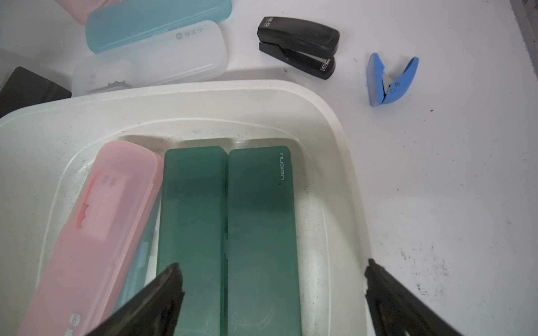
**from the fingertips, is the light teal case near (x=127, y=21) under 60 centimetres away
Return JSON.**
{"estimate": true}

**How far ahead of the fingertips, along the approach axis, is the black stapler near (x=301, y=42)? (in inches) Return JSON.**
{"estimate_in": 7.7}

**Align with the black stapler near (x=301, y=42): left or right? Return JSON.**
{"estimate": "right"}

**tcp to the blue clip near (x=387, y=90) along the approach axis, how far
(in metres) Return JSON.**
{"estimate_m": 0.170}

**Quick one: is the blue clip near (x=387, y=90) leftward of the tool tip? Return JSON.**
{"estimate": false}

